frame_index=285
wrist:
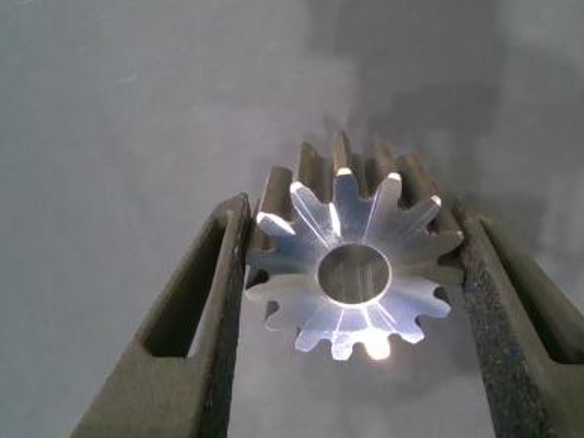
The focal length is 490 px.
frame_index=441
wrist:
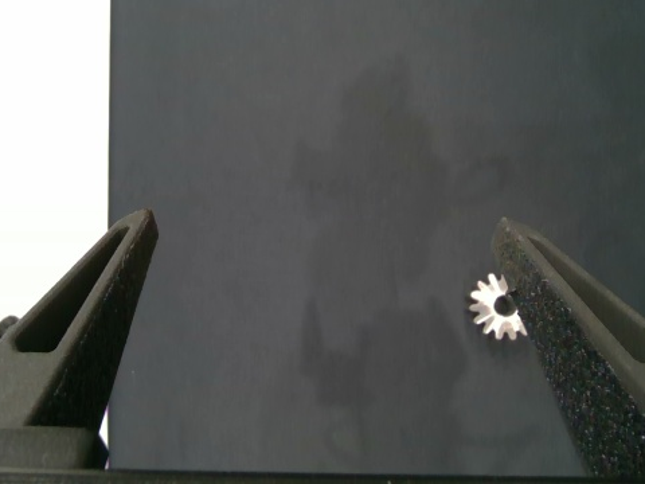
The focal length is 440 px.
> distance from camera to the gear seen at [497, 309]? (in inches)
Roughly 13.5 inches.
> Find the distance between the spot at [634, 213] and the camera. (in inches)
Roughly 14.1 inches.
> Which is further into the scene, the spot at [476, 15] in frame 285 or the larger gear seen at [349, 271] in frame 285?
The spot at [476, 15] in frame 285.
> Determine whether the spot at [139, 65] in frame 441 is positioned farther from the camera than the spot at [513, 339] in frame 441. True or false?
True.
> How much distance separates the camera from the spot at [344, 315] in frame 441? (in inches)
Roughly 15.1 inches.
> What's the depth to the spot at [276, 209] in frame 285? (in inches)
Roughly 4.2 inches.
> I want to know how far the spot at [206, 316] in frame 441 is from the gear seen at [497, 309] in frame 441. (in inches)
Roughly 9.9 inches.
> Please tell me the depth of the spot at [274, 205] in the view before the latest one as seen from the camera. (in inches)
Roughly 4.2 inches.
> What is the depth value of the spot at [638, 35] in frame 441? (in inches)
Roughly 14.8 inches.
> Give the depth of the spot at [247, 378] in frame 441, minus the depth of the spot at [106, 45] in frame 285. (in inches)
8.2 inches.
